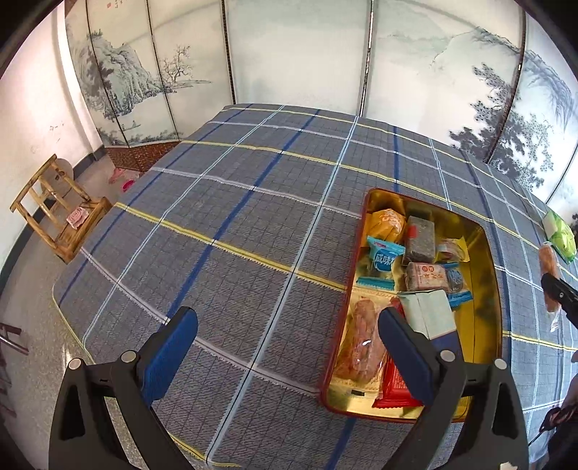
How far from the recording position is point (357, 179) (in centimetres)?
33.2

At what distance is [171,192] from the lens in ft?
1.071

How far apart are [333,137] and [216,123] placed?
302 millimetres

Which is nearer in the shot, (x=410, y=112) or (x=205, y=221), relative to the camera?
(x=205, y=221)

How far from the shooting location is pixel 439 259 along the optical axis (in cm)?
22.7

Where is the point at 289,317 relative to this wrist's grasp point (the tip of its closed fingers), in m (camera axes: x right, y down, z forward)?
(0.002, 0.035, 0.078)

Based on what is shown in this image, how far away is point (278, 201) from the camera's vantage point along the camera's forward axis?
0.994 ft

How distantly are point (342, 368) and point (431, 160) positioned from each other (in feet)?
1.506

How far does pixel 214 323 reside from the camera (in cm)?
20.3

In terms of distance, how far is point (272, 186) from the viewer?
0.324 metres

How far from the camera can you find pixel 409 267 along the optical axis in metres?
0.212

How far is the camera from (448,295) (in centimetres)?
19.5

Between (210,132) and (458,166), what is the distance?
59.8 centimetres

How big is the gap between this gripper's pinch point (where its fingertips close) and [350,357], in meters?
0.083

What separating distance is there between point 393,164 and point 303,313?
0.323 meters

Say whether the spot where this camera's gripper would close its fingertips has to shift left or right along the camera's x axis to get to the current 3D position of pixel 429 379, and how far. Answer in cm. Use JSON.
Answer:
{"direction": "right", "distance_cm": 4.9}

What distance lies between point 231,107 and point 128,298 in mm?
600

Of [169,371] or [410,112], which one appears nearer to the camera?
[169,371]

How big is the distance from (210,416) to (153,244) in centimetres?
22.4

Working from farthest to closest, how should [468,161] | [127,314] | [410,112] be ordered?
[410,112] → [468,161] → [127,314]

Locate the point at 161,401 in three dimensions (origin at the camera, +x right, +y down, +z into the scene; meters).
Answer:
(-0.123, 0.151, 0.150)

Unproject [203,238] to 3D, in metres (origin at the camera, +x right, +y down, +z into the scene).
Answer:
(-0.106, -0.009, 0.266)

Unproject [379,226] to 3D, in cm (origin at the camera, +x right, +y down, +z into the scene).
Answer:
(10.1, -2.1, 22.9)

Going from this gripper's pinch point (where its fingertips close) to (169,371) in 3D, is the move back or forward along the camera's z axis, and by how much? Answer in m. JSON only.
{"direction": "back", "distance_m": 0.060}

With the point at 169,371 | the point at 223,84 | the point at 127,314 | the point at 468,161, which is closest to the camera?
the point at 169,371

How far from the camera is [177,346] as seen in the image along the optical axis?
0.080m
